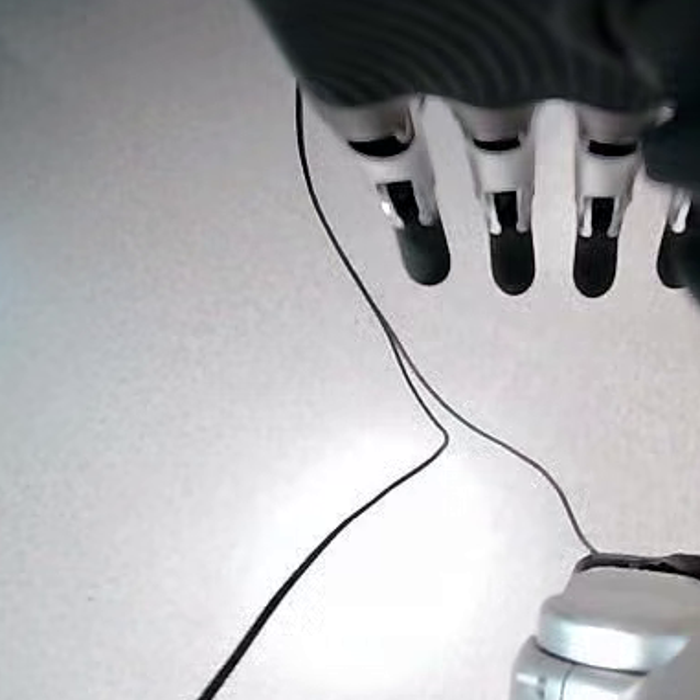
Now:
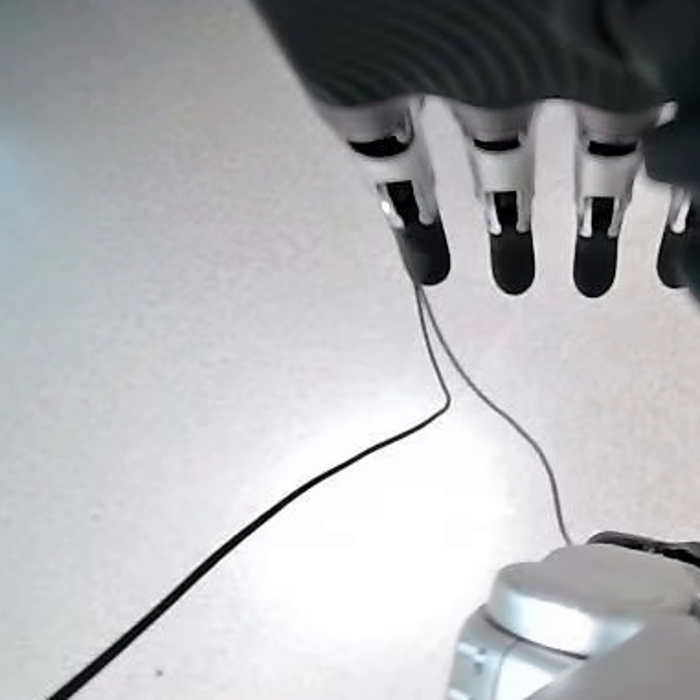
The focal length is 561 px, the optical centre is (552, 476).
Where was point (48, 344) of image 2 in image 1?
[23, 430]
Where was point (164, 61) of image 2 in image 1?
[110, 139]
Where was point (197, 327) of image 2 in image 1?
[171, 398]
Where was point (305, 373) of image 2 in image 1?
[284, 432]
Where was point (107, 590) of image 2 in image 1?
[109, 668]
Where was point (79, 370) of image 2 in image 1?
[58, 452]
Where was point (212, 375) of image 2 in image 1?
[191, 443]
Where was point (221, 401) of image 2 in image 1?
[203, 468]
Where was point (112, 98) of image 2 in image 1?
[62, 180]
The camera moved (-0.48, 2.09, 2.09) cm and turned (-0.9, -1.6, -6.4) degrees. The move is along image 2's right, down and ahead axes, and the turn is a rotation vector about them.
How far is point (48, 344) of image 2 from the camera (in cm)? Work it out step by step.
In image 1: (23, 430)
Lens distortion: too large to triangulate
Depth ≈ 67.2 cm
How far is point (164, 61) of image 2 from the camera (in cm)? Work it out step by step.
In image 1: (110, 139)
Lens distortion: too large to triangulate
Depth ≈ 74.6 cm
